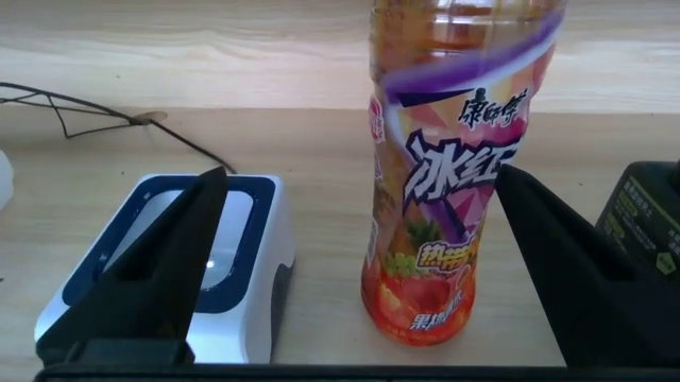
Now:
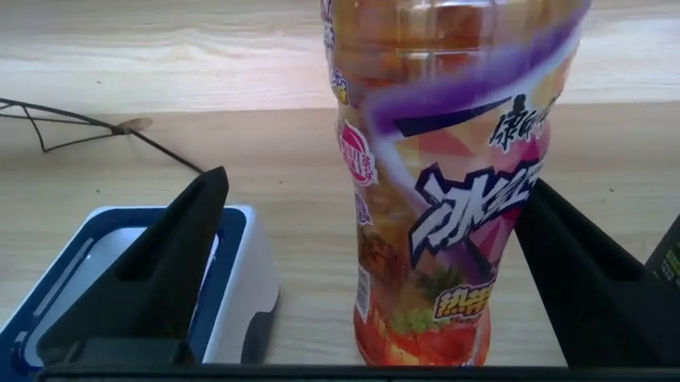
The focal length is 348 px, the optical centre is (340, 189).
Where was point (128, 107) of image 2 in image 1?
[144, 101]
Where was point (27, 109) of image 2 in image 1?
[51, 99]
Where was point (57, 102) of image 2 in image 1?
[77, 93]
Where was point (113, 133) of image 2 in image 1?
[130, 123]
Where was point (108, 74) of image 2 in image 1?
[129, 69]
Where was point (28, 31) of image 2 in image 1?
[57, 26]
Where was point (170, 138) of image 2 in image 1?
[186, 130]
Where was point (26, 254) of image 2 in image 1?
[62, 224]
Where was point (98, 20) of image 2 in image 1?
[124, 19]
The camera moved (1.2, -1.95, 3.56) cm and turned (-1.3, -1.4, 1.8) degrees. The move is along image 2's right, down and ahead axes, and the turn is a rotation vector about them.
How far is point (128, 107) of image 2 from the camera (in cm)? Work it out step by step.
Same point in image 1: (144, 101)
Lens distortion: small
Corrected for the turn = (144, 101) rotated by (1.3, 1.4, -1.8) degrees = (151, 100)
Shift in x = 151 - 128 = 23 px
Pixels from centre = 151 - 340 = -189 px
Depth = (focal length × move right - pixels from centre × move ahead) / shift = (348 × 1.2 - (-189) × 3.56) / 23 = (417.6 - (-672.84)) / 23 = 1090.44 / 23 = 47.4 cm
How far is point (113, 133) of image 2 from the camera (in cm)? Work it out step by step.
Same point in image 1: (130, 123)
Lens distortion: small
Corrected for the turn = (130, 123) rotated by (1.3, 1.4, -1.8) degrees = (139, 122)
Shift in x = 139 - 113 = 26 px
Pixels from centre = 139 - 340 = -201 px
Depth = (focal length × move right - pixels from centre × move ahead) / shift = (348 × 1.2 - (-201) × 3.56) / 26 = (417.6 - (-715.56)) / 26 = 1133.16 / 26 = 43.6 cm
